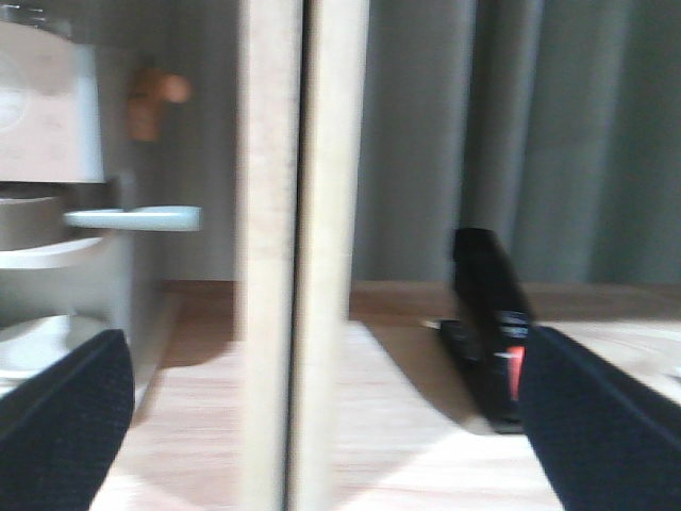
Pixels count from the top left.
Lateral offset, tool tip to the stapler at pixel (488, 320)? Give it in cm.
10.4 cm to the right
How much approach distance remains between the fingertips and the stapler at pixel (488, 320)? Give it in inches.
7.2 in
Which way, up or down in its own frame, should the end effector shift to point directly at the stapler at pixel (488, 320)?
down
